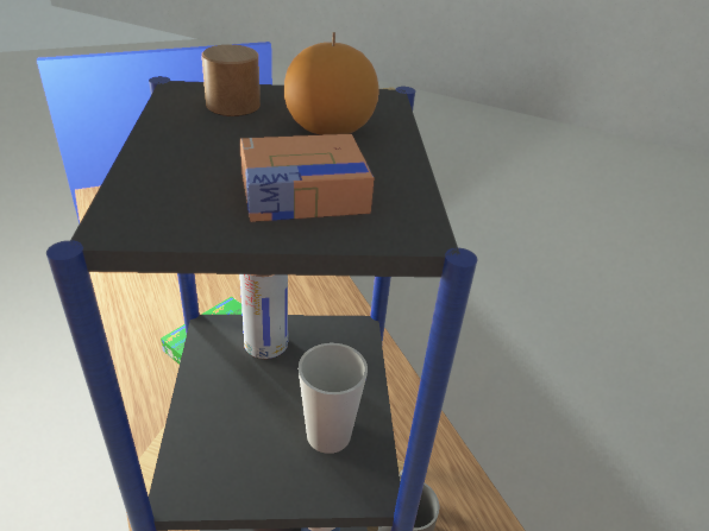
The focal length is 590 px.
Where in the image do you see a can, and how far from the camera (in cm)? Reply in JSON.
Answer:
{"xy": [264, 314], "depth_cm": 66.1}

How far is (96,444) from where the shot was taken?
177.9 cm

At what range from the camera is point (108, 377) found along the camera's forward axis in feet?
1.36

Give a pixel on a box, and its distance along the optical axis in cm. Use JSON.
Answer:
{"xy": [305, 177], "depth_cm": 38.5}

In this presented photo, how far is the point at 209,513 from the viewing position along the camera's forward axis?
0.55 meters

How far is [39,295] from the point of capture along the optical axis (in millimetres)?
2285

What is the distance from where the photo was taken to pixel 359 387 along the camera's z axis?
555mm

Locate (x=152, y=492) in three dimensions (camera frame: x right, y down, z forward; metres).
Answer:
(-0.192, 0.216, 0.565)

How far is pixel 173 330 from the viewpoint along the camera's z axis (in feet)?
3.75

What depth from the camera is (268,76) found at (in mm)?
1630

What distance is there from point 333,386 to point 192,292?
23.0 centimetres

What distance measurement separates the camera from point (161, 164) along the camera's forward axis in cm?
44.6

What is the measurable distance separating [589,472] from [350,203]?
5.662 ft

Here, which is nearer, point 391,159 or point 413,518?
point 391,159

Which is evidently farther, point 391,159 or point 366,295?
point 366,295

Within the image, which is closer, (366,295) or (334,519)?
(334,519)

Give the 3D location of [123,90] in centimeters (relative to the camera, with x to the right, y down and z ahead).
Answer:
(-58.3, -44.0, 149.3)

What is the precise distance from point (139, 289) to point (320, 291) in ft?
1.28

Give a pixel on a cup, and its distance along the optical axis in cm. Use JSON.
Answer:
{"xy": [331, 408], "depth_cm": 55.6}

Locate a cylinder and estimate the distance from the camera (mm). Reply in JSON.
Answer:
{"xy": [231, 80], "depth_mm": 501}

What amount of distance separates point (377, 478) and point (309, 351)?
0.14m
